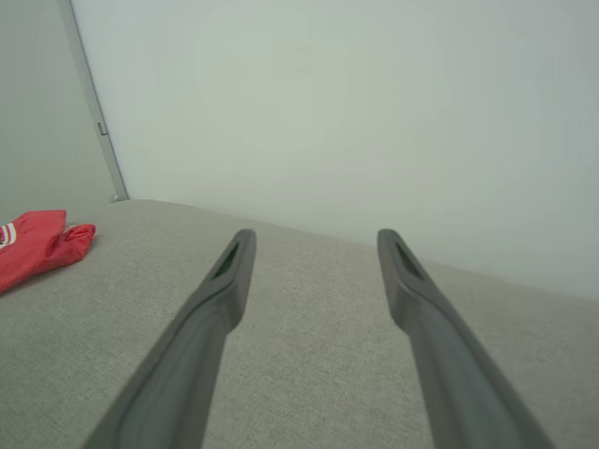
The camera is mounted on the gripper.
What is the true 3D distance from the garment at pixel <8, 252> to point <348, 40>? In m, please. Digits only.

0.606

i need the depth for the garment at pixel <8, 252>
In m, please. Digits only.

0.402

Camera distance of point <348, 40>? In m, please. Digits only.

0.523

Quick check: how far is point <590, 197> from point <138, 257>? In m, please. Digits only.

0.701

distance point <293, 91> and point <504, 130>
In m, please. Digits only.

0.387

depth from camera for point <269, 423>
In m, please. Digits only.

0.234

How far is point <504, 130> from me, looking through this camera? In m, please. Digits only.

0.472

